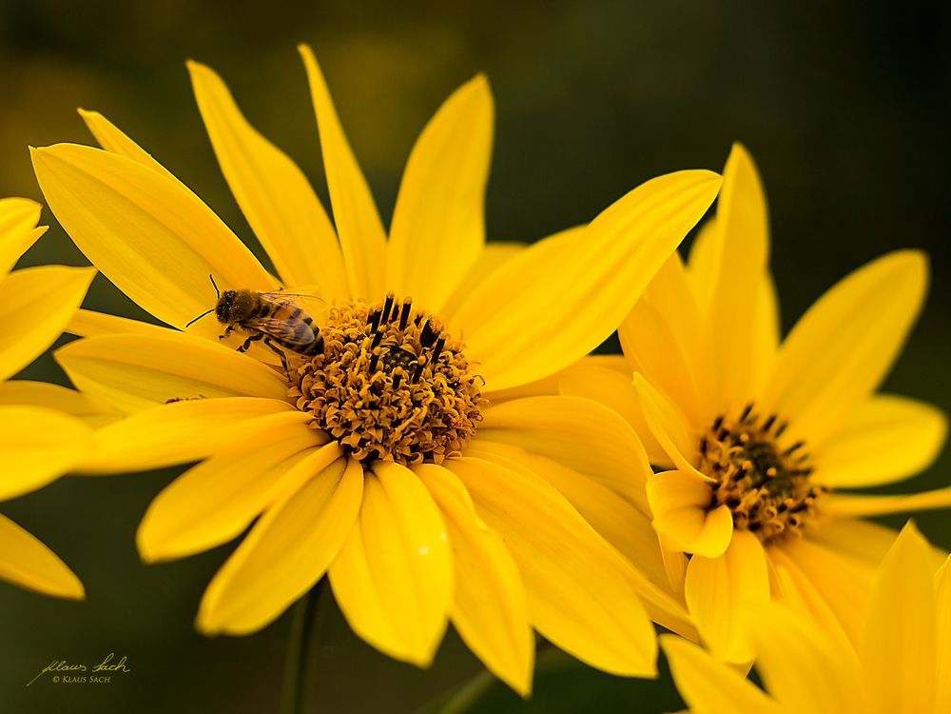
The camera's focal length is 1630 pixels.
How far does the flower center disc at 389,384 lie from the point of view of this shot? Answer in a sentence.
The distance from the camera to the flower center disc at 389,384 comes out to 172 mm.
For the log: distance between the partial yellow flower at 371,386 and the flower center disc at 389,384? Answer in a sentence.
A string stretched from the partial yellow flower at 371,386 to the flower center disc at 389,384 would measure 2 mm.
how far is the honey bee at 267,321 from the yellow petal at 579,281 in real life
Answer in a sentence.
Taking depth into account, the yellow petal at 579,281 and the honey bee at 267,321 are 34 mm apart.
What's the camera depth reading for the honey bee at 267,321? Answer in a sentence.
The estimated depth of the honey bee at 267,321 from the camera is 166 mm.
